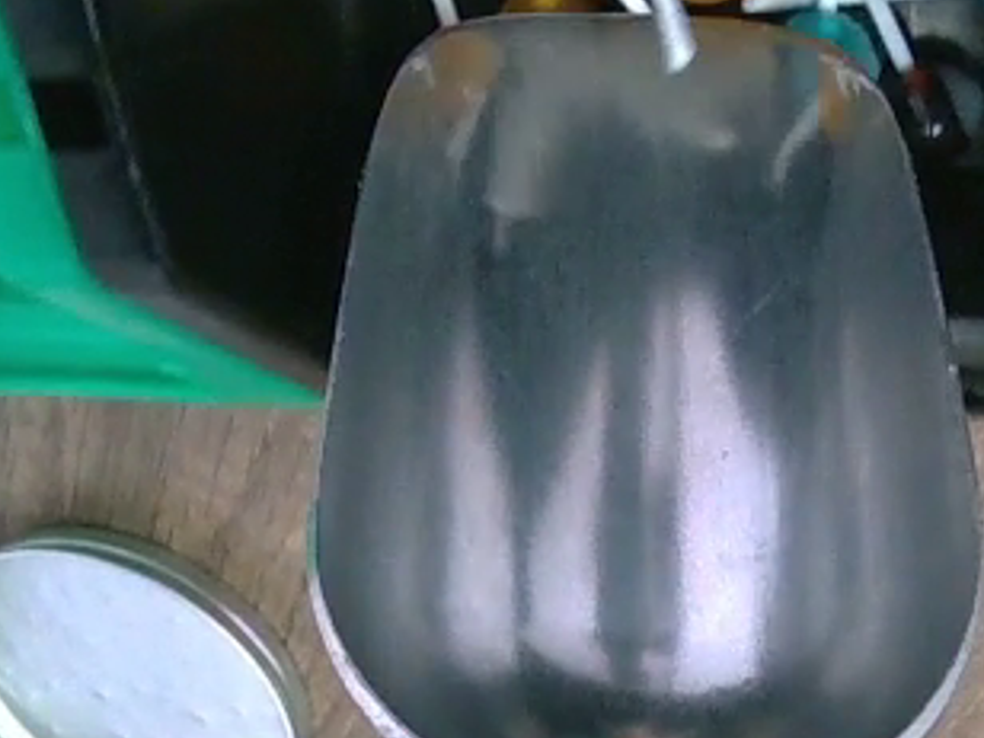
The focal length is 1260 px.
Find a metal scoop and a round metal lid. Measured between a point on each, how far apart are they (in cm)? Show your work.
Metal scoop: at (650, 515), depth ≈ 10.3 cm
Round metal lid: at (97, 672), depth ≈ 27.1 cm
Offset in the image plane ≈ 12.5 cm
Depth offset = 27.1 − 10.3 = 16.8 cm
Straight-line distance = √(offset in the image plane² + depth offset²) = √(12.5² + 16.8²) = 20.9 cm
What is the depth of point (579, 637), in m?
0.099
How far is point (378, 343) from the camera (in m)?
0.112
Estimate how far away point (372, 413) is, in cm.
10.8
